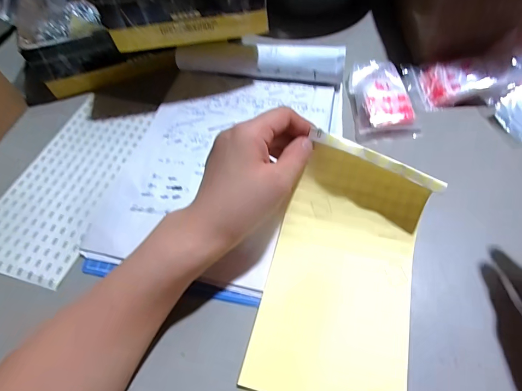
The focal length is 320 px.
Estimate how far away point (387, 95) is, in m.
0.379
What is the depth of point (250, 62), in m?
0.387
